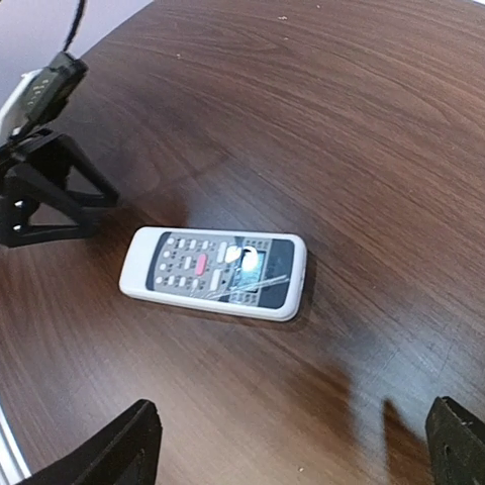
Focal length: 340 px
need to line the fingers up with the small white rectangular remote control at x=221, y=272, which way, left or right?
left
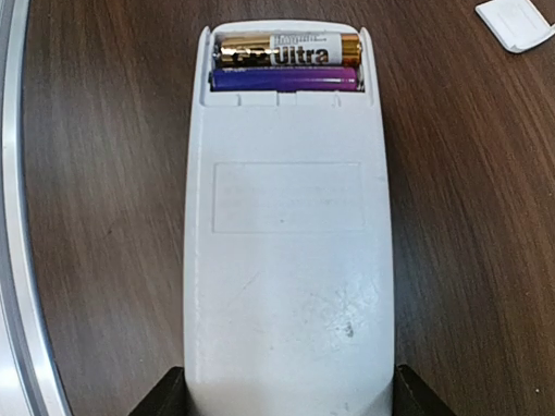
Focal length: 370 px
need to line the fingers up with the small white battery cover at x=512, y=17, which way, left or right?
right
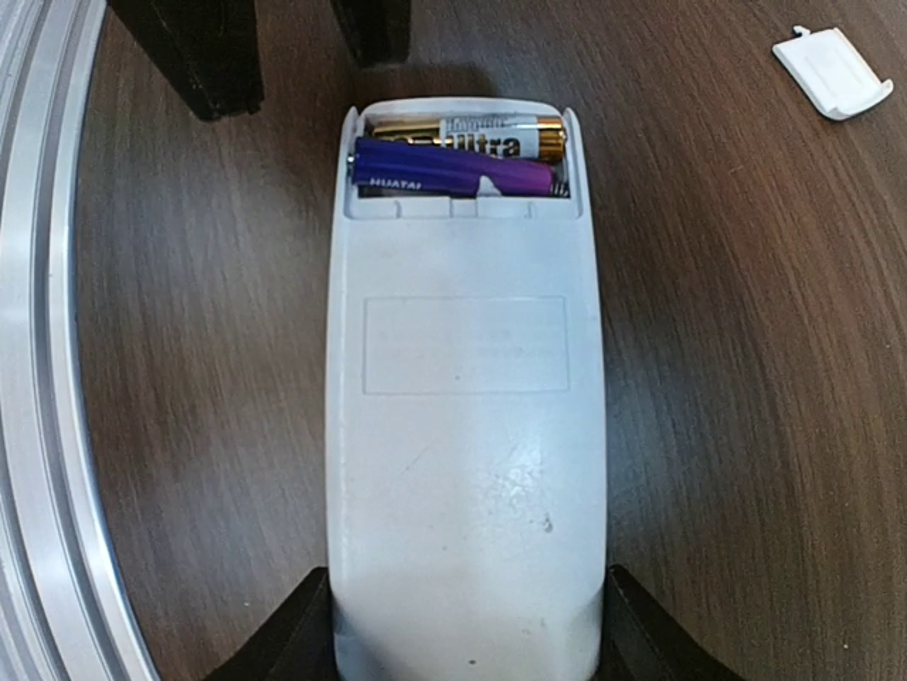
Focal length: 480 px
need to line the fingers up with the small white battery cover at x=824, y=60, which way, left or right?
right
